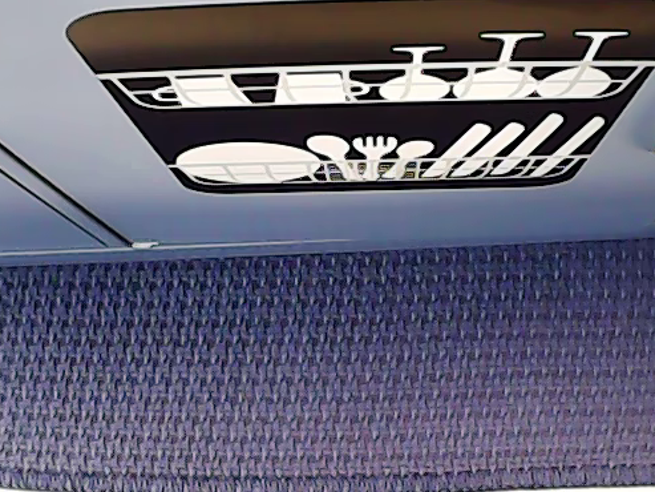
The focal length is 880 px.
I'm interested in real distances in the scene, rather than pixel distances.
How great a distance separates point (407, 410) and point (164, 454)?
15.6cm

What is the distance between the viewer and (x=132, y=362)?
1.795ft

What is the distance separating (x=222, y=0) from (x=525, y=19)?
0.310ft

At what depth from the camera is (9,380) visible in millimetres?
552

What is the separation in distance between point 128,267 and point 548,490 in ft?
0.979

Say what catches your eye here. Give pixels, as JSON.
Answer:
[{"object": "dish-rack door", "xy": [379, 91]}]

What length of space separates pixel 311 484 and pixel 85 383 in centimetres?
15.6

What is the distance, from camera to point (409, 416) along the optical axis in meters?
0.545

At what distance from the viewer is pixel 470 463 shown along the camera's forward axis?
544 millimetres

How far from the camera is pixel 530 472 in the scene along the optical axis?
542 mm

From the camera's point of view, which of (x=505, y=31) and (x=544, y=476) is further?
(x=544, y=476)

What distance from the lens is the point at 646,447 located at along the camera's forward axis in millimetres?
540

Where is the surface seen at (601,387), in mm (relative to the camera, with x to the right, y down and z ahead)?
(171, 89, 538)

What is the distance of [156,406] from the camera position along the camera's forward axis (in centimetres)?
54.9

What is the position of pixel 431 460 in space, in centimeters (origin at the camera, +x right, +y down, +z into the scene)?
(6.5, 13.5, 54.5)

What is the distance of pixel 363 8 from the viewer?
10.28 inches

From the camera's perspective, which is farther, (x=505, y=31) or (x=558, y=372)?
(x=558, y=372)
